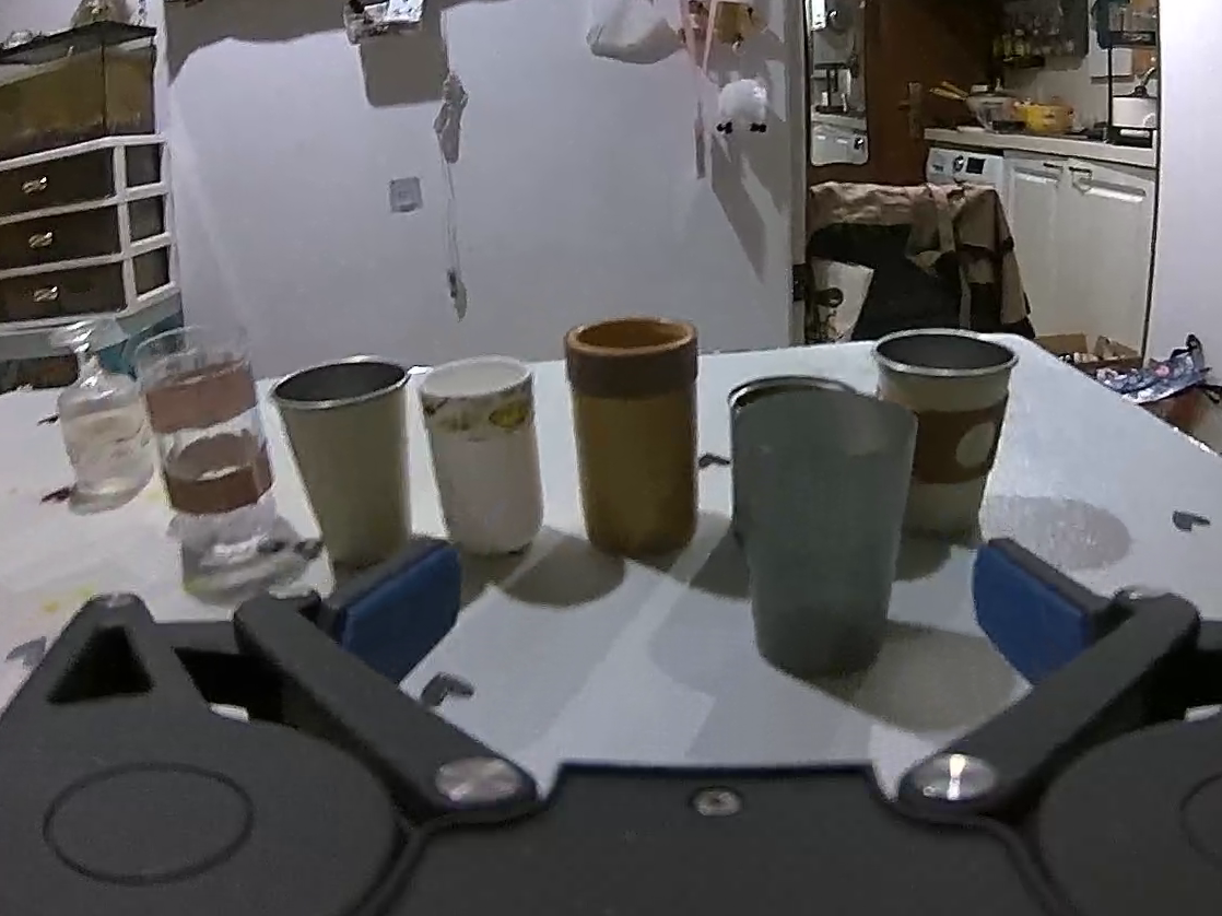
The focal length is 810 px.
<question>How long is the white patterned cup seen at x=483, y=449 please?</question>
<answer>0.111 m.</answer>
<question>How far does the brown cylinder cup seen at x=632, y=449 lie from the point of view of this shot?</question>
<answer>0.423 m.</answer>
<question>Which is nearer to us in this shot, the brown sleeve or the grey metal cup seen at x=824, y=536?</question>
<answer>The grey metal cup.</answer>
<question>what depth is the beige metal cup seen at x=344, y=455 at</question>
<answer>0.396 m.</answer>
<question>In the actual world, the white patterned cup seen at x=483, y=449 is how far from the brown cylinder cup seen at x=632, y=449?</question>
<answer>0.078 m.</answer>
